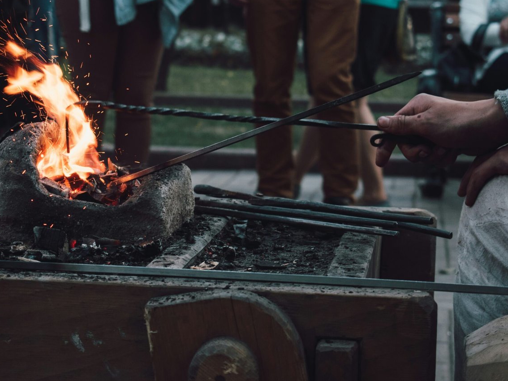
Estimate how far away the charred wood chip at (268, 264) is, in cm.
192.4
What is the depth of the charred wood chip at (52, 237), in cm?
194.8
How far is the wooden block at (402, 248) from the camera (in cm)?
239.5
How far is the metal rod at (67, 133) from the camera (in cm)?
231.4
